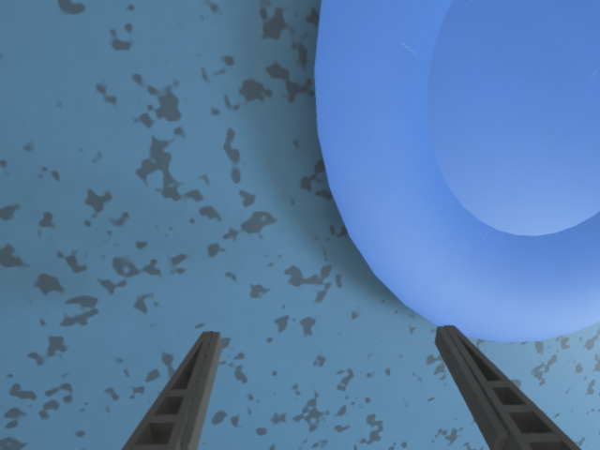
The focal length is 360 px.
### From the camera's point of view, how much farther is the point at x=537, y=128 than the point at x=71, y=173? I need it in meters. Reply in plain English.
Looks like 0.033 meters.

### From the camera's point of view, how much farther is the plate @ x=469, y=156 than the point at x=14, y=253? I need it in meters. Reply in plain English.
Looks like 0.027 meters.

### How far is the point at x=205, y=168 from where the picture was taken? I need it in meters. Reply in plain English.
About 0.124 meters from the camera.

